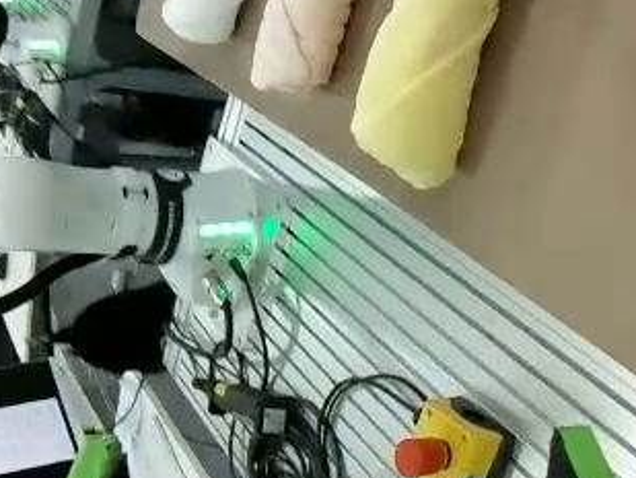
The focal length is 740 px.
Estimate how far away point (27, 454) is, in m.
1.172
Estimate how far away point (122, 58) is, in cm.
195.2
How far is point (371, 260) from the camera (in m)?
0.849
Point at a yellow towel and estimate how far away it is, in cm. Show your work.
Pixel: (445, 19)
Endpoints: (391, 7), (488, 36)
Span in pixels = √((488 − 391)² + (36 − 7)²) = 101 px
Actual span ≈ 6.8 cm
Depth = focal length × actual span ÷ span in pixels = 740 × 6.8 ÷ 101 = 49.8 cm
